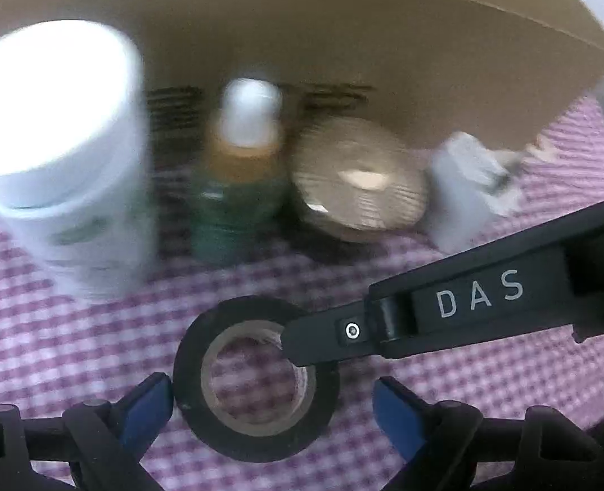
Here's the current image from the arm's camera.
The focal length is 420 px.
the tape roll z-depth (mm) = 168
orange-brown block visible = N
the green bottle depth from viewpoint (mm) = 126
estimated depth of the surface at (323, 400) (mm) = 143
